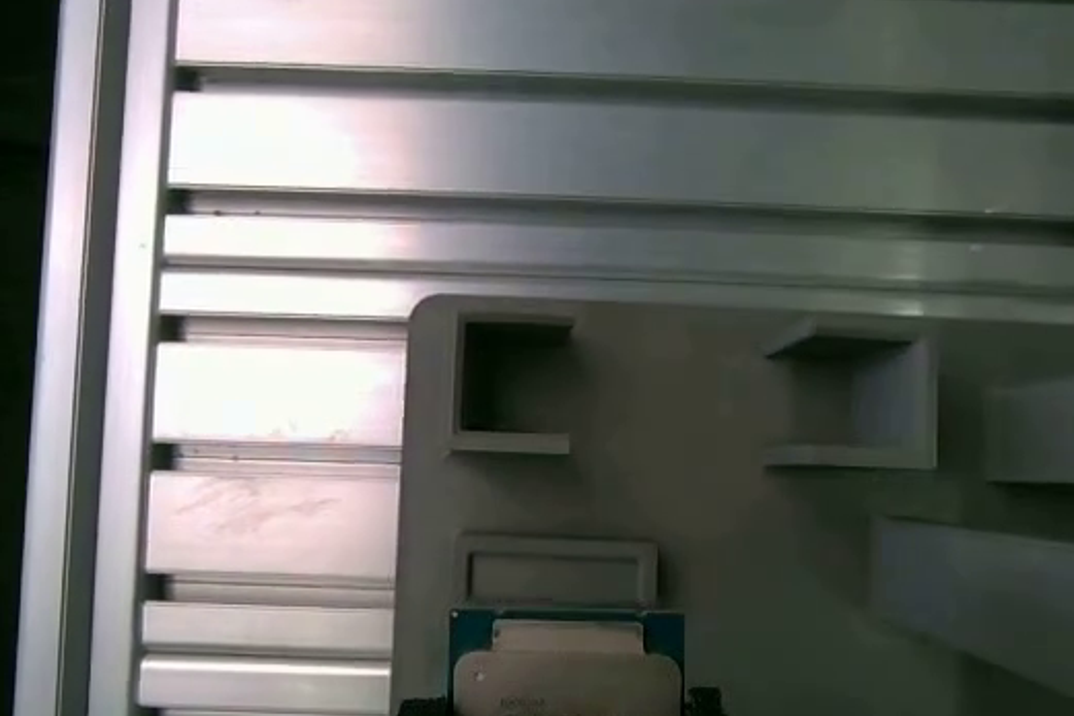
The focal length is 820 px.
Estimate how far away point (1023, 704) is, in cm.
24.2
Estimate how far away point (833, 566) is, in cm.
24.4
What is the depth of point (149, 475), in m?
0.25
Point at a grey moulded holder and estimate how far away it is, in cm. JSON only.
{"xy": [860, 370], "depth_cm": 24.0}
